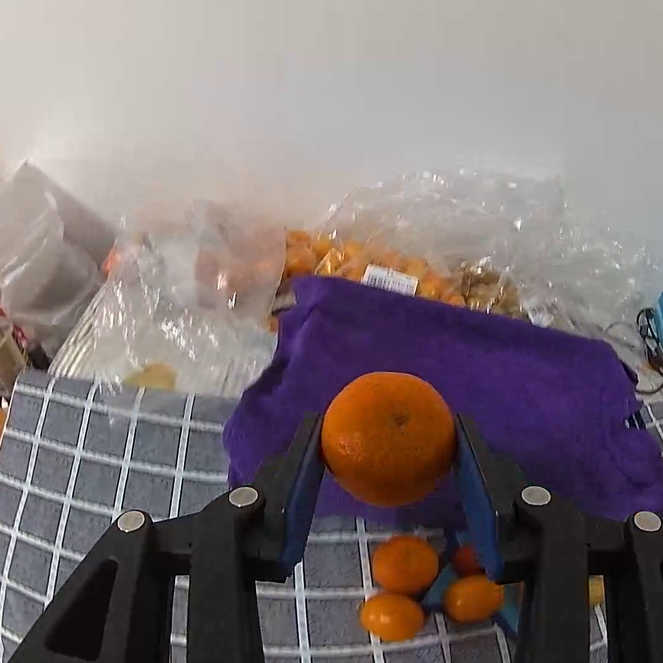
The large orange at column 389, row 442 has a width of 0.038 meters.
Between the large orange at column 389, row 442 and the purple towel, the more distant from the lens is the purple towel.
